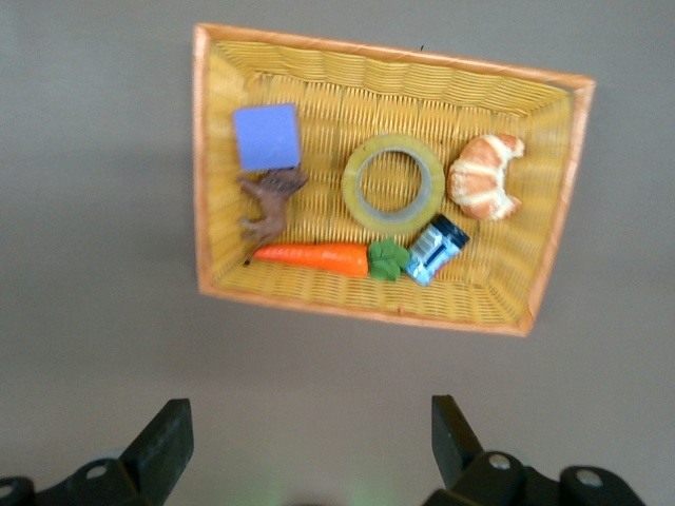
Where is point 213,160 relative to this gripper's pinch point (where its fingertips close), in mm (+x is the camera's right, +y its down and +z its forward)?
(-124, -160, 271)

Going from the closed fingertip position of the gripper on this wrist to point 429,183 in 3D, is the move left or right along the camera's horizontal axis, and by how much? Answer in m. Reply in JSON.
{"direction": "right", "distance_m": 0.108}

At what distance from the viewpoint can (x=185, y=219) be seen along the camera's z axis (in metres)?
0.505

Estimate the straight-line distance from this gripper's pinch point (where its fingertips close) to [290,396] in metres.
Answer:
0.442

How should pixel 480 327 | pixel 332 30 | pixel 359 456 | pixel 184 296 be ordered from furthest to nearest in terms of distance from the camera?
pixel 359 456 → pixel 184 296 → pixel 480 327 → pixel 332 30

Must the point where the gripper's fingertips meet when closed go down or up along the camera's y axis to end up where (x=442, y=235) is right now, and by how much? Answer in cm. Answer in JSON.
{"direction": "up", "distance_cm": 8.1}

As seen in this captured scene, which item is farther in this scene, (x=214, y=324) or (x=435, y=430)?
(x=214, y=324)

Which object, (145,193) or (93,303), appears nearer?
(145,193)

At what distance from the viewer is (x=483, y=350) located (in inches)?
21.70

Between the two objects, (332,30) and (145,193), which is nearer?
(332,30)

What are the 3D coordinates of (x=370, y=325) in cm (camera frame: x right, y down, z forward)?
(4.1, 9.4, 54.4)

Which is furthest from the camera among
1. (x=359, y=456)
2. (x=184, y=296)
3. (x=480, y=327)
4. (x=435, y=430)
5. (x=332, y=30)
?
(x=359, y=456)

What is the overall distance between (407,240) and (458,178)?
10.0cm

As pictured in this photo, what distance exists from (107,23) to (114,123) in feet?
0.344

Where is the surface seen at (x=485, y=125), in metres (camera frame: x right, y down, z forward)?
(0.166, -0.147, 0.462)

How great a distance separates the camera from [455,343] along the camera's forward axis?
54.9 cm

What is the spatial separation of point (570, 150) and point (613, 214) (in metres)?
0.135

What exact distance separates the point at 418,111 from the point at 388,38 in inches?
3.28

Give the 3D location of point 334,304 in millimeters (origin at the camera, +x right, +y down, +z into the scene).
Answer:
(-6, 58, 478)

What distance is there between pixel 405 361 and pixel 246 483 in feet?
1.054

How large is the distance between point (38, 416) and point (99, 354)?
0.152m

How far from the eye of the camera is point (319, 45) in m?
0.381

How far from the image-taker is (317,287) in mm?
491

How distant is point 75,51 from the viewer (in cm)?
45.0

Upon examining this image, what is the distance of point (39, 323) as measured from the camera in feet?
1.806

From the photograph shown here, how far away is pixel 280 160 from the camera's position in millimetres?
421

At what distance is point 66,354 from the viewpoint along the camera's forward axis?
1.852 ft
